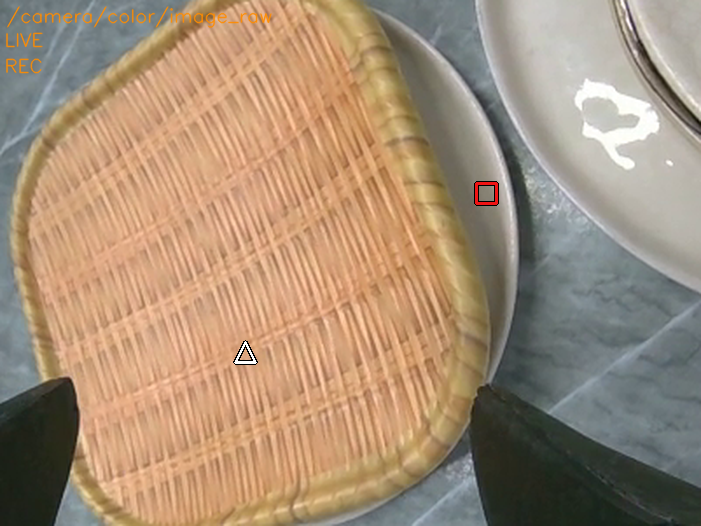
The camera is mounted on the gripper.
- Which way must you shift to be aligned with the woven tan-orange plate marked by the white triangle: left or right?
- left
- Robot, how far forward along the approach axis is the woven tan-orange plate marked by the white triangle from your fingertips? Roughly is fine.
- roughly 3 in
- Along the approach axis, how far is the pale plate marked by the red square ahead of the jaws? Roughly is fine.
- roughly 4 in
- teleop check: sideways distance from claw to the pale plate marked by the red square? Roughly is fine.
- right 3 in
